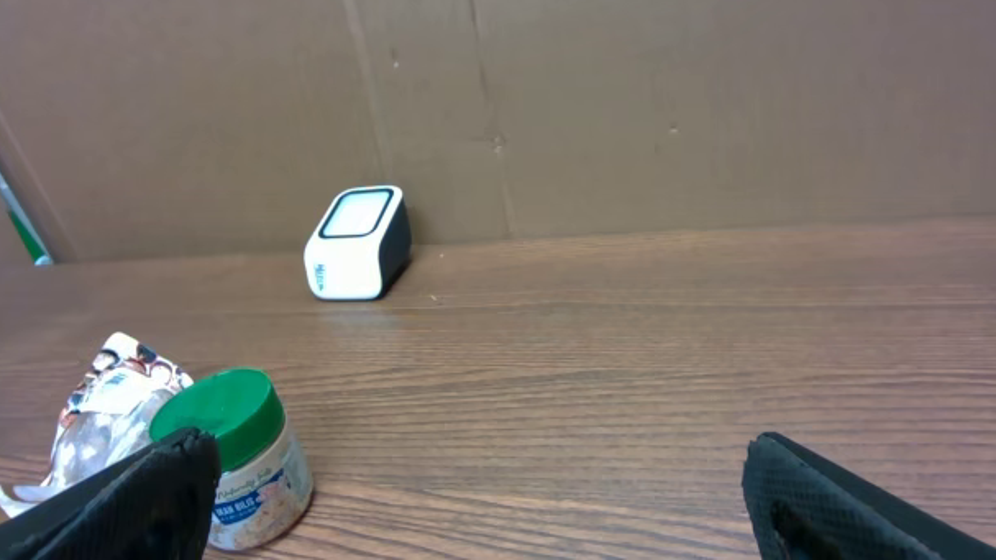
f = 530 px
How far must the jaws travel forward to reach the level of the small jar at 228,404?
Approximately 16.2 centimeters

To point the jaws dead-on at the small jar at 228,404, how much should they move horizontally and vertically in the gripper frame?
14.8 centimeters to the left, 12.3 centimeters down

